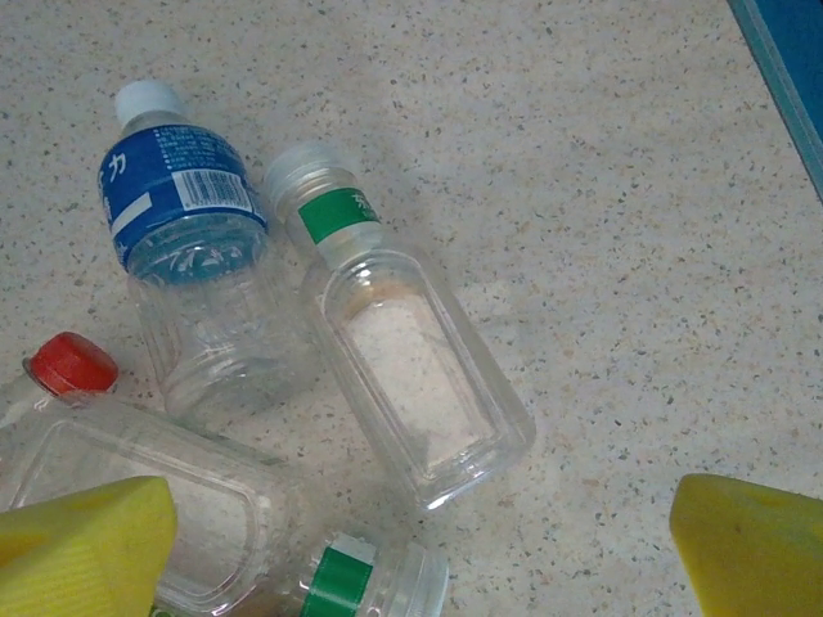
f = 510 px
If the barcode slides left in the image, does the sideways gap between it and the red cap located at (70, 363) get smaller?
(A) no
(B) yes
B
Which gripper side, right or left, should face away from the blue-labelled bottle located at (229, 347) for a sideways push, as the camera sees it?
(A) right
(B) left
A
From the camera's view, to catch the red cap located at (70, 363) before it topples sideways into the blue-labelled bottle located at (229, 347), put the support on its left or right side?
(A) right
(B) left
A
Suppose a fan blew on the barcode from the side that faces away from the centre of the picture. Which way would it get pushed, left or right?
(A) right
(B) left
A
